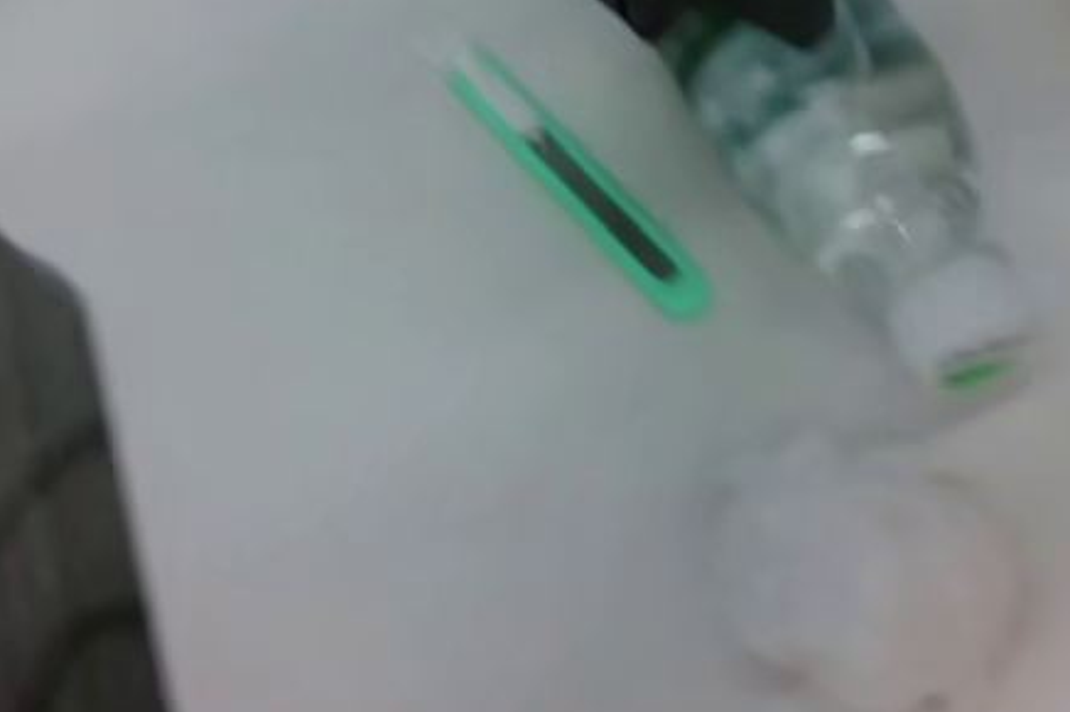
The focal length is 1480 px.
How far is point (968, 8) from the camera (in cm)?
42.4
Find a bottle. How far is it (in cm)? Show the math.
Position in the image: (842, 138)
Edge pixels: (740, 185), (939, 64)
Apparent size = √((939 - 740)² + (185 - 64)²) = 233 px
True size ≈ 5.6 cm
Depth = focal length · true size / apparent size = 1480 · 5.6 / 233 = 35.6 cm
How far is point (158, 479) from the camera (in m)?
0.403
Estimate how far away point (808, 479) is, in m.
0.356
